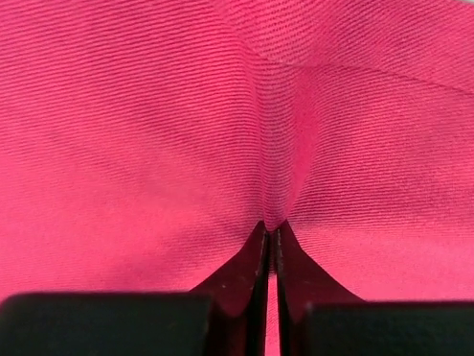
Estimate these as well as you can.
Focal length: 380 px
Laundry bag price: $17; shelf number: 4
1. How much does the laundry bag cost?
$17
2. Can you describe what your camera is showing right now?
A close-up of bright pink ribbed cloth, with my two dark gripper fingers at the bottom pinching a fold of it.
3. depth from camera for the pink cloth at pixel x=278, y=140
129 millimeters
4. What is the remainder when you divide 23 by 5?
3
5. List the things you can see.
Pink cloth, two dark gripper fingers
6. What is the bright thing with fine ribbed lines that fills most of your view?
A piece of pink cloth
